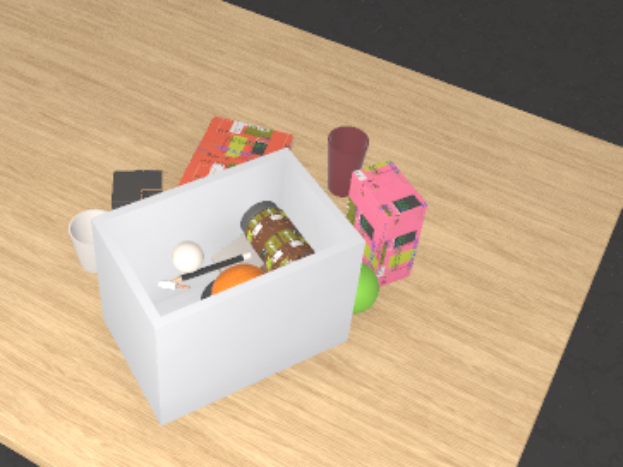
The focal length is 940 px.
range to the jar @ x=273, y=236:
1.26m.
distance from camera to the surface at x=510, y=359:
1.40m.
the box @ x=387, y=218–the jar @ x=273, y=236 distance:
0.18m.
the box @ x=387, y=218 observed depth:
1.34m.
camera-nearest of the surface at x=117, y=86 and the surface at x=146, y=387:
The surface at x=146, y=387.
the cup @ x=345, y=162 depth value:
1.52m.
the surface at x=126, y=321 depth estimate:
1.24m.
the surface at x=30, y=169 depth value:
1.57m.
